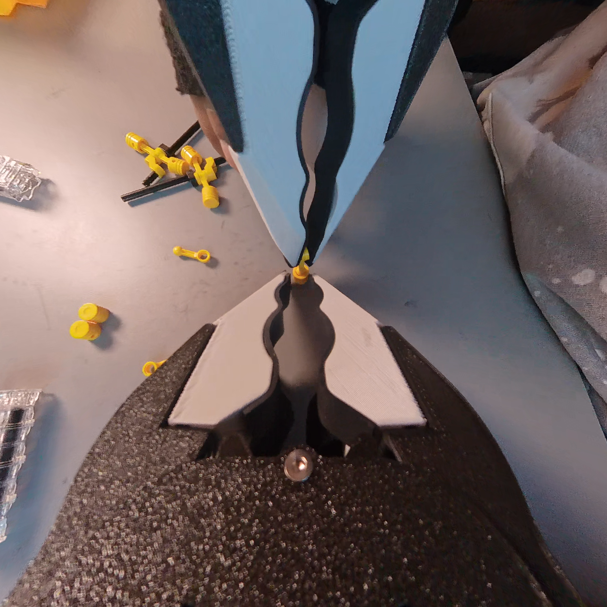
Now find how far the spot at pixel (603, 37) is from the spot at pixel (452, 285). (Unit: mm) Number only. 185
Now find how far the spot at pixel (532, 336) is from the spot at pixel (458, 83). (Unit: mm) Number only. 205
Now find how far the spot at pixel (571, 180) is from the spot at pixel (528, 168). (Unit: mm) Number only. 29
